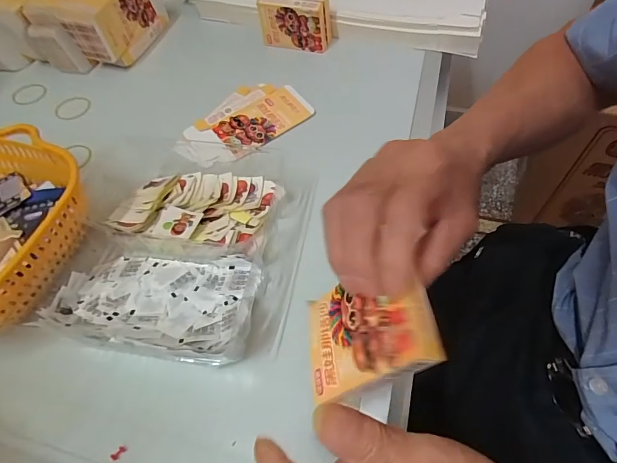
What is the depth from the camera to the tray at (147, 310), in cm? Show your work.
Opposite edges: (38, 311), (246, 345)
Actual size across the line of sight ≈ 18.8 cm
Size in the image = √((246 − 38)² + (345 − 311)²) = 211 px
Focal length ≈ 390 px
Depth = focal length × actual size ÷ size in the image = 390 × 18.8 ÷ 211 = 34.7 cm
